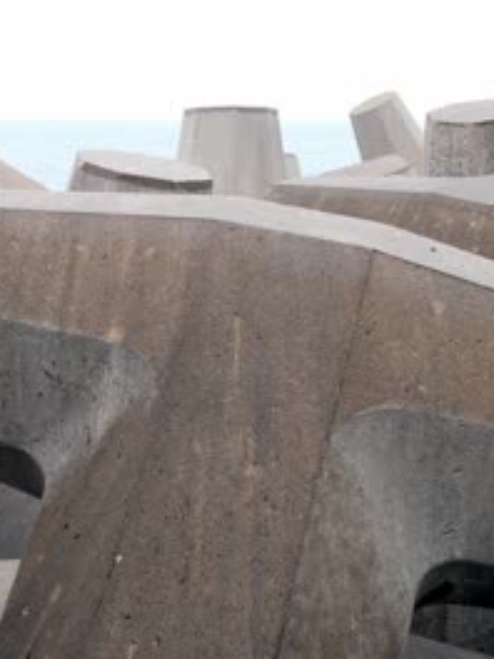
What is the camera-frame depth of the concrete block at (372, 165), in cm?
626.2
